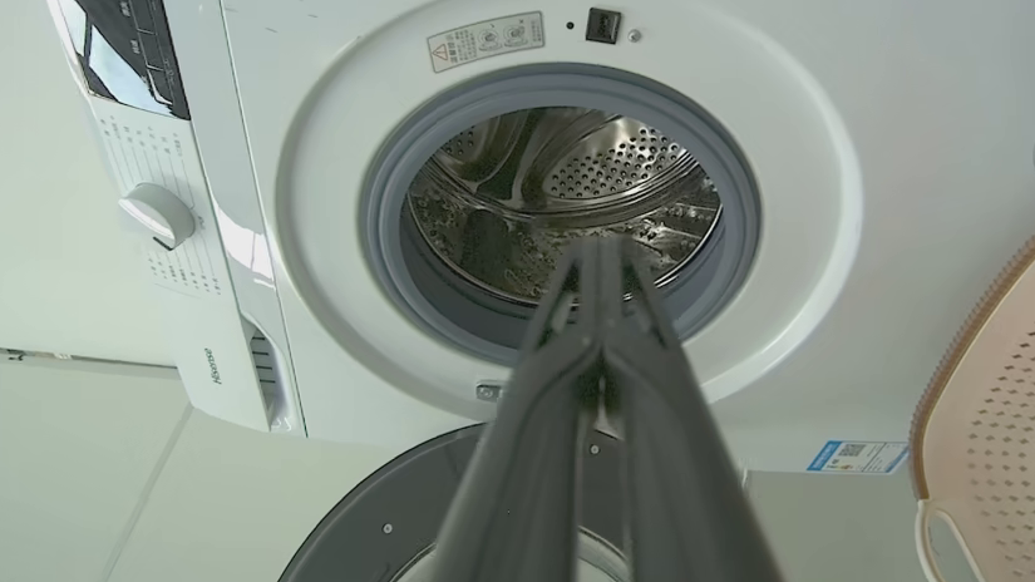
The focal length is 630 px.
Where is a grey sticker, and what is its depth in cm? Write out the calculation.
Location: (511, 34)
Endpoints: (430, 54), (542, 26)
Size in pixels = sqrt((542 - 430)**2 + (54 - 26)**2) = 115 px
Real size ~ 8.0 cm
Distance from the camera = focal length * real size / size in pixels = 630 * 8.0 / 115 = 43.8 cm
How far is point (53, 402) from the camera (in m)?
1.305
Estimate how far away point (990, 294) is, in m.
0.487
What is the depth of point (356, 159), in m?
0.480
